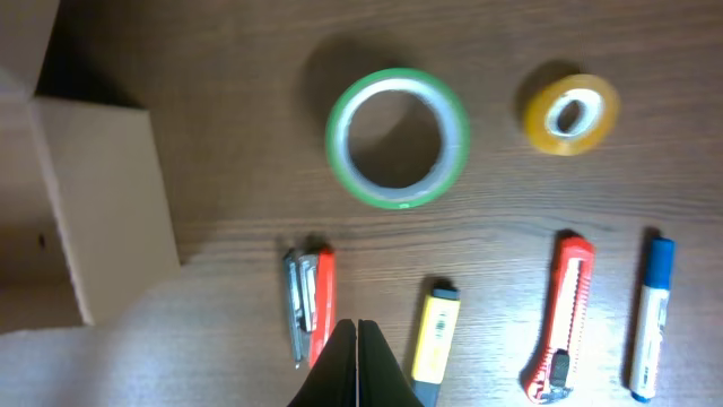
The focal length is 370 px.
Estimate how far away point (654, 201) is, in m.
0.282
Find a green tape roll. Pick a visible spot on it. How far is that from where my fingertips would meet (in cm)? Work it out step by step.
Where the fingertips would meet: at (357, 337), depth: about 9.5 cm
Green tape roll: at (400, 79), depth: about 23.0 cm
Forward = object depth - fingertip depth = 23.0 - 9.5 = 13.5 cm
Right of the fingertips: about 2.7 cm
Down from the fingertips: about -11.2 cm
Straight-line distance = sqrt(forward^2 + right^2 + down^2) = sqrt(13.5^2 + 2.7^2 + (-11.2)^2) = 17.7 cm
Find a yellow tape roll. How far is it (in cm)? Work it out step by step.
Location: (585, 89)
Edges: (556, 83), (589, 148)
Size in pixels = sqrt((589 - 556)^2 + (148 - 83)^2) = 73 px
True size: about 5.3 cm
Distance from the camera = focal length * true size / size in pixels = 370 * 5.3 / 73 = 26.9 cm
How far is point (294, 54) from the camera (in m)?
0.279
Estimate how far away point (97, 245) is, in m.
0.225
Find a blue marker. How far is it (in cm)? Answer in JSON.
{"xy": [656, 283], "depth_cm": 28.0}
